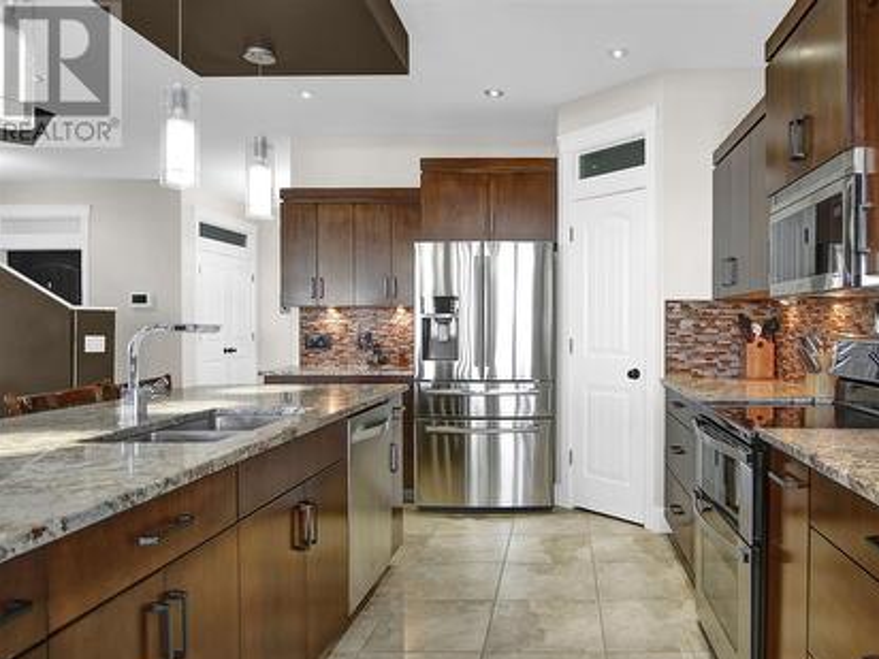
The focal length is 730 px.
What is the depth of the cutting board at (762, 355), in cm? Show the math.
Endpoints: (760, 336), (760, 380)
True size ≈ 24.3 cm
Apparent size = 380 - 336 = 44 px
Depth = focal length * true size / apparent size = 730 * 24.3 / 44 = 403.2 cm
